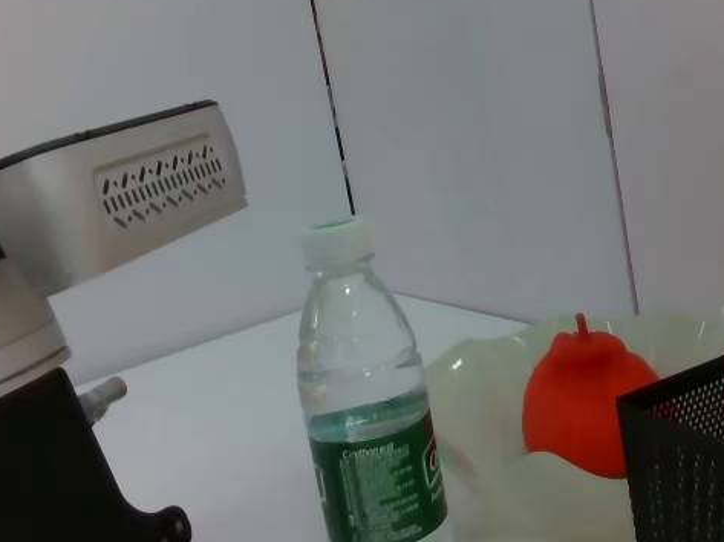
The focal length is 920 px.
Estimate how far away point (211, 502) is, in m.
0.573
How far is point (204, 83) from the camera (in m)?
0.925
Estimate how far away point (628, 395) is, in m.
0.347
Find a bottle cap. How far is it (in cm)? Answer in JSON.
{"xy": [334, 244], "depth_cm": 41.8}
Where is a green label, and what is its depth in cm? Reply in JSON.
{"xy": [381, 487], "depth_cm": 41.9}
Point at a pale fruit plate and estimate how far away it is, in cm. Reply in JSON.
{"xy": [534, 495], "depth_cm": 44.7}
